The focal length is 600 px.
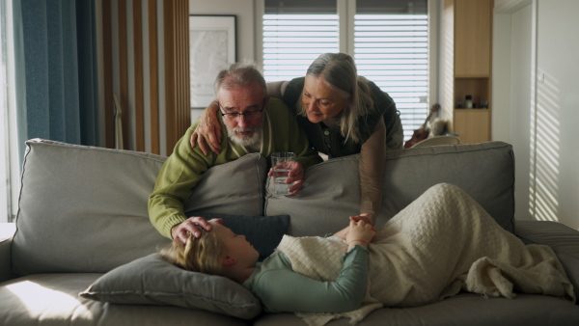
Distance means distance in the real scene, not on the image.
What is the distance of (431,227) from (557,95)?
3.01m

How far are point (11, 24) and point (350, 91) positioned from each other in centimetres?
187

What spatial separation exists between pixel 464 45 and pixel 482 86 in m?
0.52

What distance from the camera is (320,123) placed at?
2.46 metres

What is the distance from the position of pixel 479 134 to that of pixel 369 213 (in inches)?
167

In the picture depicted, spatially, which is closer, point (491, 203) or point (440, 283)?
point (440, 283)

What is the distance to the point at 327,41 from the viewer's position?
6594 millimetres

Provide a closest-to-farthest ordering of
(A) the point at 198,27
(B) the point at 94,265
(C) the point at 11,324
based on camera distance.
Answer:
(C) the point at 11,324 < (B) the point at 94,265 < (A) the point at 198,27

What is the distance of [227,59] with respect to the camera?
650 centimetres

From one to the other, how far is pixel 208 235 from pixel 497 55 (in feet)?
16.1

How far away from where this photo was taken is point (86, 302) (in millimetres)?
1854

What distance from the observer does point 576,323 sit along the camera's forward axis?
180cm

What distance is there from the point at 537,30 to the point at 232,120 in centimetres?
349

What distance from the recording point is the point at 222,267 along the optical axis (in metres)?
1.92

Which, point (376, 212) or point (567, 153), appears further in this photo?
point (567, 153)

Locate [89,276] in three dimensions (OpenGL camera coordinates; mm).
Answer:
(-739, -418, -2211)

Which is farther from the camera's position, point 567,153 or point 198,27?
point 198,27

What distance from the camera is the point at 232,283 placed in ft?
5.90

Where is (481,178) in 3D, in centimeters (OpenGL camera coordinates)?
(74, -6, -233)

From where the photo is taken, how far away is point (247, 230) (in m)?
2.25

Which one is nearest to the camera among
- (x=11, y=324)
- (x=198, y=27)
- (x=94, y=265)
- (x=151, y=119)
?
(x=11, y=324)

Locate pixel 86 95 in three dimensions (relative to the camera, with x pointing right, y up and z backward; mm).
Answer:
(-1261, 422, -3721)

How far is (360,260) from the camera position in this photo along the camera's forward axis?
6.07 feet
